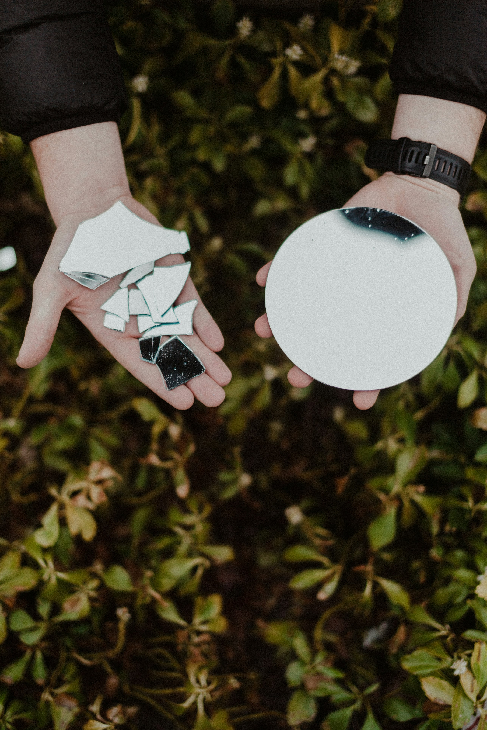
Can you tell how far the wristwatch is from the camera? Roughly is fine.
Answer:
38 cm
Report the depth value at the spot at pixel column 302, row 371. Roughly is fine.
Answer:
38 cm
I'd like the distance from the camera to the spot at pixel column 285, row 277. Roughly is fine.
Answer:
39 cm
